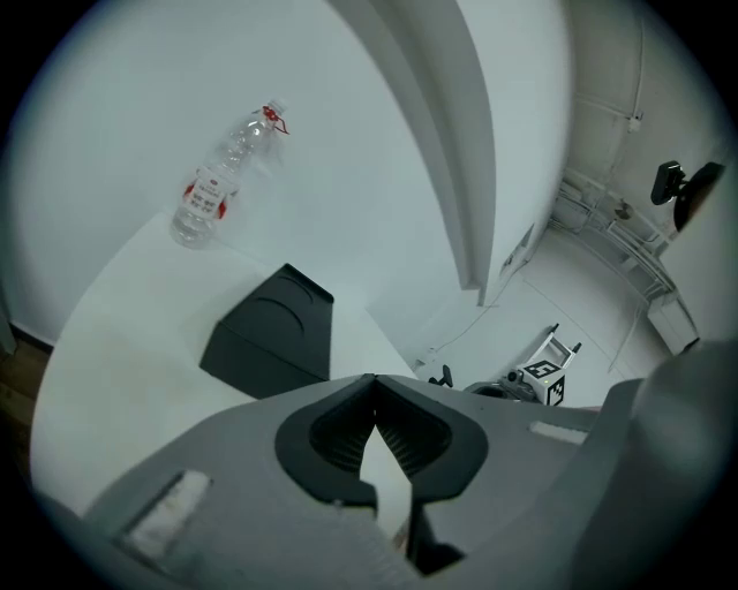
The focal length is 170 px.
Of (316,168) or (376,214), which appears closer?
(316,168)

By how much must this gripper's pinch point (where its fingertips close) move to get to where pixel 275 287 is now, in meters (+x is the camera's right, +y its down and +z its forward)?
(-0.161, -0.062, 0.149)

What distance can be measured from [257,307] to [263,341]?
0.185 ft

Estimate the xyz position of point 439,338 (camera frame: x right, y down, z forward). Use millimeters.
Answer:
(874, 569, 2060)

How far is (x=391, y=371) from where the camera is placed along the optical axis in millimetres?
532

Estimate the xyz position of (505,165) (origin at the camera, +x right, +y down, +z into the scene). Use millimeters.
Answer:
(477, -451, 437)

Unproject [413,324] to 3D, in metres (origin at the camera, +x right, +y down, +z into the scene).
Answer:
(0.332, 0.242, 1.303)

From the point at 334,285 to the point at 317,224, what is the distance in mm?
239

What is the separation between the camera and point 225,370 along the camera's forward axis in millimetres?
143

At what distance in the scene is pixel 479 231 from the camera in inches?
30.98

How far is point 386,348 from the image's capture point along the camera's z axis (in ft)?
2.186

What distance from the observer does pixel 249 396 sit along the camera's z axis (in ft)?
0.533

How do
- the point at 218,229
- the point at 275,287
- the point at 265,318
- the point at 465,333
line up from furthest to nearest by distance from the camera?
the point at 465,333, the point at 218,229, the point at 275,287, the point at 265,318

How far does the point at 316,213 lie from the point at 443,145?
0.487 m

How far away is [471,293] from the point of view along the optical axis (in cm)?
167.4

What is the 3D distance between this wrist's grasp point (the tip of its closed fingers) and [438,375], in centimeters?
222.4

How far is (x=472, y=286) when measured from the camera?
4.696 feet

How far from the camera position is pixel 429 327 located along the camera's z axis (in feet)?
5.310

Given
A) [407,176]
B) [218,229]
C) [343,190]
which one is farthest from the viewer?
[407,176]

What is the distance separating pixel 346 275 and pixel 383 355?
1.023 feet

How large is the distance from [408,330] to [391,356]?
736 mm

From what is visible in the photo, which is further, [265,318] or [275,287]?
[275,287]

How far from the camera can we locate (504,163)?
1.398ft

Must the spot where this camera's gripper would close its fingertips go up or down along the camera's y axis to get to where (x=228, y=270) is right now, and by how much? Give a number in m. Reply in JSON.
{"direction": "up", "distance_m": 0.099}

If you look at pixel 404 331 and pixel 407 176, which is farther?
pixel 404 331

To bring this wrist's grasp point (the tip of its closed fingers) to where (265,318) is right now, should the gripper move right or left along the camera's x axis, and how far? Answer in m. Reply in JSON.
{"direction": "left", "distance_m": 0.132}

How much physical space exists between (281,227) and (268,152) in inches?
6.87
